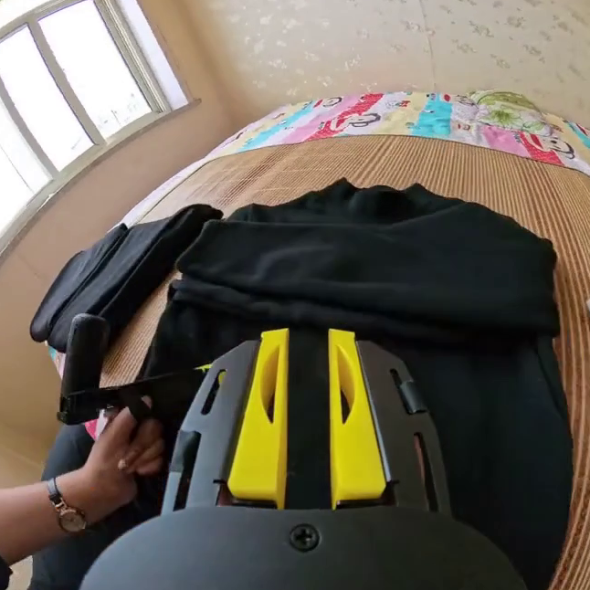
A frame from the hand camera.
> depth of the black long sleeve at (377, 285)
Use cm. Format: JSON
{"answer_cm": 28.2}
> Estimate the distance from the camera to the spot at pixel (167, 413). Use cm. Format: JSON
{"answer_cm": 25.6}
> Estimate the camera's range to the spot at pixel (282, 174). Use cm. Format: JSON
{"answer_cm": 69.9}
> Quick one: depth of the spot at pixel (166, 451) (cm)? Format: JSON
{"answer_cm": 25.2}
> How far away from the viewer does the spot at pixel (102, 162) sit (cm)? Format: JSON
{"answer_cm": 128.0}
